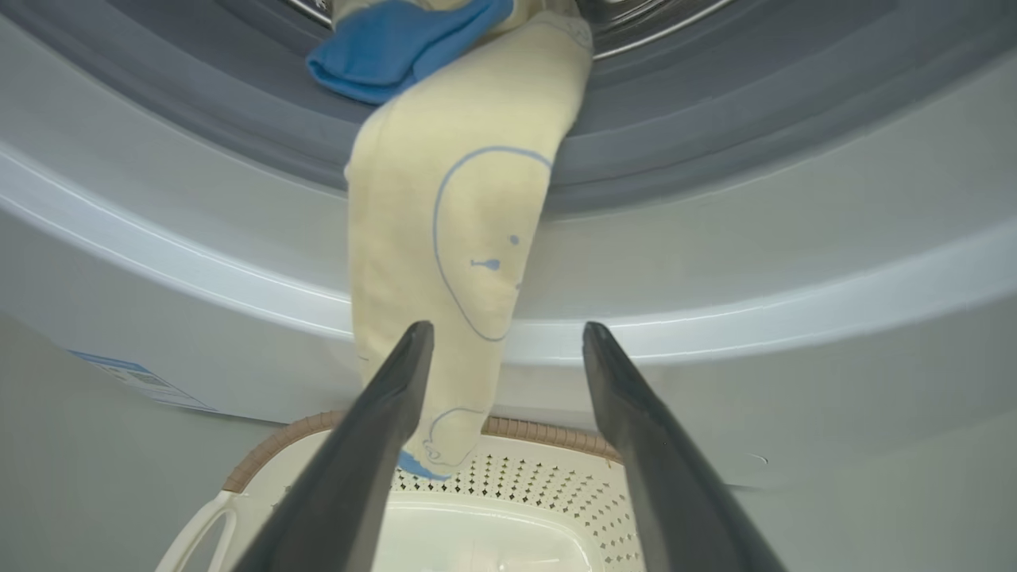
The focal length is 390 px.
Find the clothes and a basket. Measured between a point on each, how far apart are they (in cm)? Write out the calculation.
Clothes: at (445, 261), depth ≈ 13.2 cm
Basket: at (548, 433), depth ≈ 26.2 cm
Gap across the image ≈ 12.0 cm
Depth gap = 26.2 - 13.2 = 13.0 cm
Distance = √(gap across the image² + depth gap²) = √(12.0² + 13.0²) = 17.7 cm
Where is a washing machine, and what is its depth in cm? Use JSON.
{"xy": [754, 261], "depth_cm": 14.5}
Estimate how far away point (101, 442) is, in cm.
34.0
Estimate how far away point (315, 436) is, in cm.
26.3
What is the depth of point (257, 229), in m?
0.16
